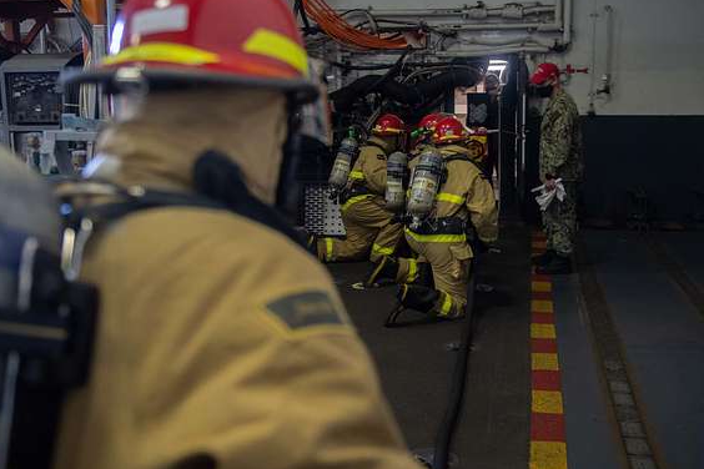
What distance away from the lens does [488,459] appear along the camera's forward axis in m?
3.48

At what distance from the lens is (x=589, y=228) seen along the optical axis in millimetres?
9805

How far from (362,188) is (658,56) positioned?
5011 mm

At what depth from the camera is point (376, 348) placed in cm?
516

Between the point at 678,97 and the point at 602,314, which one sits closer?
the point at 602,314

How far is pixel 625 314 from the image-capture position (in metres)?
5.80

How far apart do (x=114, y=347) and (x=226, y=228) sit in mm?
210

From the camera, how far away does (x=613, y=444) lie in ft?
11.7

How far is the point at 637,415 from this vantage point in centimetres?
390

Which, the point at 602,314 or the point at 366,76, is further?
the point at 366,76

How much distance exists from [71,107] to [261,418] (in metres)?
4.68

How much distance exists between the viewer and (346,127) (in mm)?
9366

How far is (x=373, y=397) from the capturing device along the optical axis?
37.4 inches

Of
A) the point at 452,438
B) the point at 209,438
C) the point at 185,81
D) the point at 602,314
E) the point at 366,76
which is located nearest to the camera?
the point at 209,438

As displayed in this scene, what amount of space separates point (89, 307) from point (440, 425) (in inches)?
122

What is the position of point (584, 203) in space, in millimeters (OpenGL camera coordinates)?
(3336, 439, -10100)

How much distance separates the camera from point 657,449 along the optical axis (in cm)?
347

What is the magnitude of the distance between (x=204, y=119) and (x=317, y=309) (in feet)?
1.20

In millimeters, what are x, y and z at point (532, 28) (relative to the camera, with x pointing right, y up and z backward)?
(2523, 2891, -9836)

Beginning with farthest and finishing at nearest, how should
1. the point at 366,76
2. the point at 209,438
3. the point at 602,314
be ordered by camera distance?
the point at 366,76 → the point at 602,314 → the point at 209,438

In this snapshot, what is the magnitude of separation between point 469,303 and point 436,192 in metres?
0.96

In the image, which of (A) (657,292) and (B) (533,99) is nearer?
(A) (657,292)

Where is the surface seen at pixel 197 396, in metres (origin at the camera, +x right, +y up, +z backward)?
(-0.19, -0.20, -0.85)
